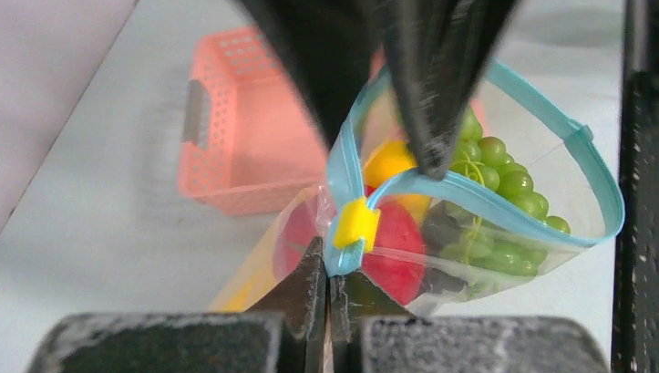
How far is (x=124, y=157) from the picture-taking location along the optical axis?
1.722 ft

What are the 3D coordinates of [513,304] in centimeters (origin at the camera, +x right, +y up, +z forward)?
(17.2, -11.0, 36.1)

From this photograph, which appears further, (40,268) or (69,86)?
(69,86)

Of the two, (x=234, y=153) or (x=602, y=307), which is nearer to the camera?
(x=602, y=307)

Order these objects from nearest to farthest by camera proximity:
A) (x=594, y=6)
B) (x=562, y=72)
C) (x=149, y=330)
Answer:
(x=149, y=330)
(x=562, y=72)
(x=594, y=6)

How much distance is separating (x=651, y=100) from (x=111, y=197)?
63.5 cm

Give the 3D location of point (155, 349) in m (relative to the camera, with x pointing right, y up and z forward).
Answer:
(-0.014, -0.013, 0.032)

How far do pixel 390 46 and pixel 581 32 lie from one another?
0.48 metres

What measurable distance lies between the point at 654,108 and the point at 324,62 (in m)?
0.43

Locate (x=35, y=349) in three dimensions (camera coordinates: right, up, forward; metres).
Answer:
(-0.330, -0.183, 0.435)

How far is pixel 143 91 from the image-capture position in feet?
1.86

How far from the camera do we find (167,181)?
0.49m

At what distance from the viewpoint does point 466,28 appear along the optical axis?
126 mm

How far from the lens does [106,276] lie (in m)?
0.46

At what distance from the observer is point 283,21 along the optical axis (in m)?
0.14

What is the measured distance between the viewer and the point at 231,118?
1.642 feet

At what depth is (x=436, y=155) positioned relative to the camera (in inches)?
5.15

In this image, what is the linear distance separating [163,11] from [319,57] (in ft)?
1.96

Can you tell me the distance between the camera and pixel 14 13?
1.639ft

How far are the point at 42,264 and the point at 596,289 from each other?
61.2 cm

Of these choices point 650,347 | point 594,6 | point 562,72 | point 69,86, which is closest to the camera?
point 650,347

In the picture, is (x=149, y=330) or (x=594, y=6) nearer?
(x=149, y=330)

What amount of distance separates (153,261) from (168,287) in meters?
0.04
